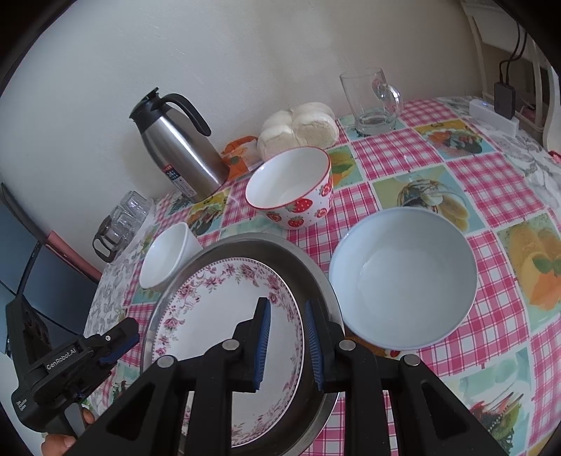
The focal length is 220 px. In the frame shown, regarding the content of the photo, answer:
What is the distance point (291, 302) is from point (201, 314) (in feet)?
0.412

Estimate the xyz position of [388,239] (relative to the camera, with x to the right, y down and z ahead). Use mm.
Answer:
(90, -7, 173)

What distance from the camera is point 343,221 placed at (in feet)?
0.823

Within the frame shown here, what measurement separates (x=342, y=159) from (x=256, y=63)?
31.6cm

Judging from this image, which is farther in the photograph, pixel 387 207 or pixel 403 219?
pixel 387 207

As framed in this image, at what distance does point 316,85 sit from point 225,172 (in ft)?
0.984

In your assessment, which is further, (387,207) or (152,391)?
(387,207)

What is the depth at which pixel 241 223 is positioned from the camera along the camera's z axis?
0.337m

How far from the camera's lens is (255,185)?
0.280 metres

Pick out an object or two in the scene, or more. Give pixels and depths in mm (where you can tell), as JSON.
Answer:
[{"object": "round steel tray", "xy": [245, 246], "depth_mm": 214}, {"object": "steel thermos", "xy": [178, 151], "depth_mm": 371}, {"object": "white bowl", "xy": [166, 259], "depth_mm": 336}, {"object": "floral-rimmed white plate", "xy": [217, 315], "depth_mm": 217}, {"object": "strawberry bowl", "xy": [290, 186], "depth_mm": 308}, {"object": "glass mug", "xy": [372, 101]}]

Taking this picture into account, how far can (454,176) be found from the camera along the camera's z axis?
20.6cm

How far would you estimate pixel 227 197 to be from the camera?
0.412 metres

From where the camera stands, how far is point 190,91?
391mm

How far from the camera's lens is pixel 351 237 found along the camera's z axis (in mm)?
171

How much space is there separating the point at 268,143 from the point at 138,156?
0.492 m

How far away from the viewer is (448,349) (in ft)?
0.410

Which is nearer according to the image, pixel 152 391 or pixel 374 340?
pixel 152 391

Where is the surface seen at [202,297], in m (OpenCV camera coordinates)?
(-0.093, 0.058, 0.227)
